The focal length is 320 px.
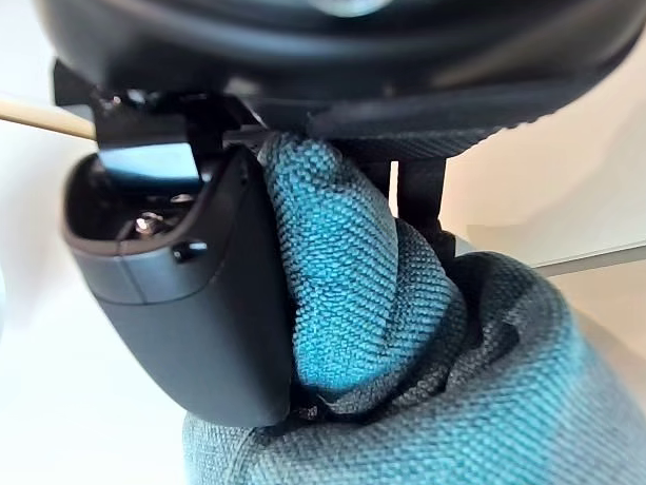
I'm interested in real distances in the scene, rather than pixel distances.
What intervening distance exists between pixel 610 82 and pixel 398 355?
0.297 meters

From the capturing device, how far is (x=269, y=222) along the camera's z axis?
0.201 ft

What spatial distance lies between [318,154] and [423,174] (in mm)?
58

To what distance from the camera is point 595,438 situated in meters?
0.061

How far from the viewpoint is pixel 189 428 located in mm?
86

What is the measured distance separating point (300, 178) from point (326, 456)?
5.7 centimetres

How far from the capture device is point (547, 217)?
297 mm

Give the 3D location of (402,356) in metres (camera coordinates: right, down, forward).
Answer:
(0.018, 0.025, 0.069)

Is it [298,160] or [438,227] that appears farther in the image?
[438,227]

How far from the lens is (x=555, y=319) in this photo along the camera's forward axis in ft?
0.227

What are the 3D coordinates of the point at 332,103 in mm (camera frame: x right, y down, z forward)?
(2, -22, 50)

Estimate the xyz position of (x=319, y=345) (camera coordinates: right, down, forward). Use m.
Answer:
(-0.001, 0.022, 0.066)

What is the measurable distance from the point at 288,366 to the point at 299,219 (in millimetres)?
32

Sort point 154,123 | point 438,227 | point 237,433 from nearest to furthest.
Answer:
1. point 154,123
2. point 237,433
3. point 438,227

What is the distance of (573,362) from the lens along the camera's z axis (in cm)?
6.5

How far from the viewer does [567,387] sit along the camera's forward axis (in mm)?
62

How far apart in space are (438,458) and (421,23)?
7.2 cm

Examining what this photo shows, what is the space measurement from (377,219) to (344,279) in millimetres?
14

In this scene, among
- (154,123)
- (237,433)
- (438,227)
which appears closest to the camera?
(154,123)

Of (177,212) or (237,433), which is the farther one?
(237,433)

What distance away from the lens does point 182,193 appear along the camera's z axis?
0.054 m

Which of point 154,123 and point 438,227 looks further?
point 438,227

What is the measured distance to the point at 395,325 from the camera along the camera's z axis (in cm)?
6.8
